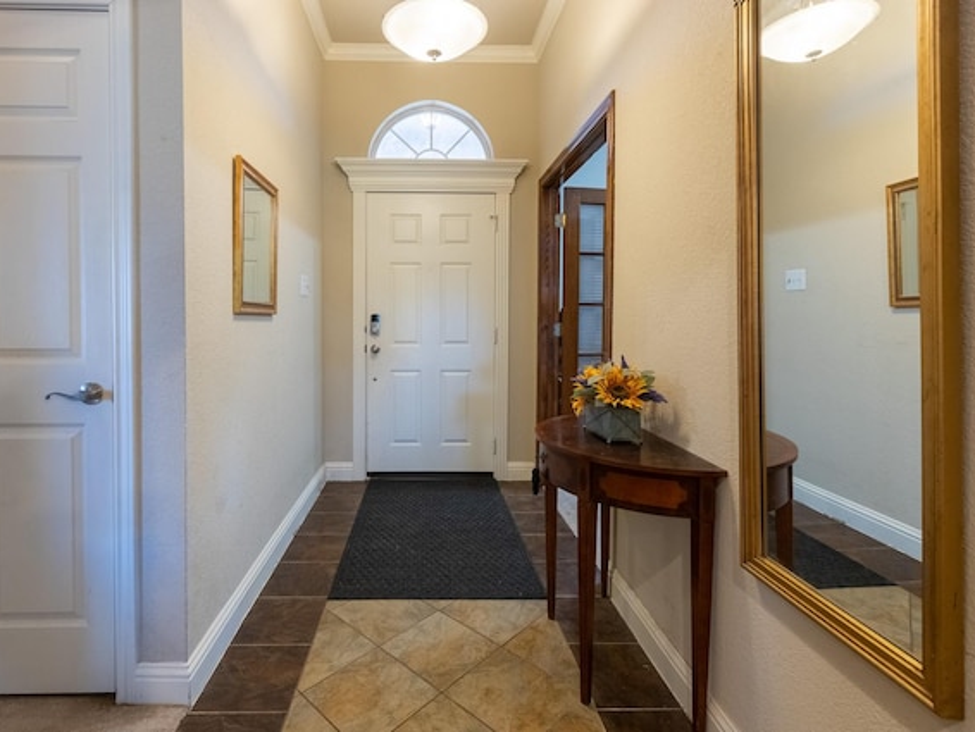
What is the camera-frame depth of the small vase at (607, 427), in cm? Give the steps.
Edges: (581, 421), (642, 428)
Physical size parallel to the image plane: about 18.8 cm
Size in pixels = sqrt((642 - 581)^2 + (428 - 421)^2) = 61 px
Focal length: about 490 px
Depth = focal length * physical size / size in pixels = 490 * 18.8 / 61 = 151.0 cm
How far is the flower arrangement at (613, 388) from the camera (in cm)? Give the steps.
Edges: (571, 401), (666, 399)
Physical size parallel to the image plane: about 29.3 cm
Size in pixels = sqrt((666 - 571)^2 + (401 - 399)^2) = 95 px
Depth = focal length * physical size / size in pixels = 490 * 29.3 / 95 = 151.1 cm
